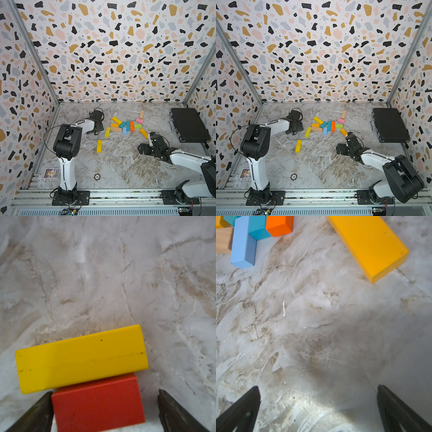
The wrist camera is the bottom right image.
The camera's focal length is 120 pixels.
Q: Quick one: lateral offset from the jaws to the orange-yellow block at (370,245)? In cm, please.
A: right: 4.0 cm
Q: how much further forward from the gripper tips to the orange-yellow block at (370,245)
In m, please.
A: approximately 0.051 m
